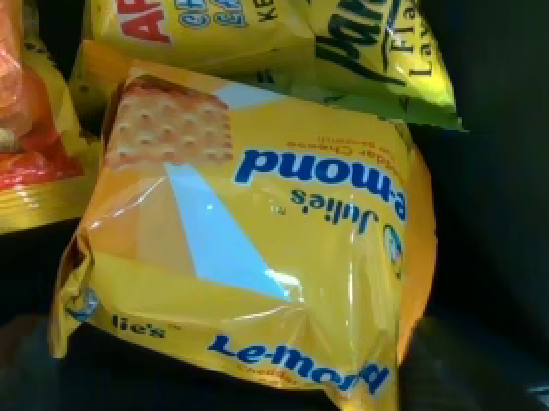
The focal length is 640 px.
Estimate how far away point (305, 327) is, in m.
0.099
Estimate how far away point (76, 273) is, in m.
0.100
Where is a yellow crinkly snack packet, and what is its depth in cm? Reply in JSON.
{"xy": [249, 259], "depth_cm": 10.1}
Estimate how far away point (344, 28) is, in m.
0.136
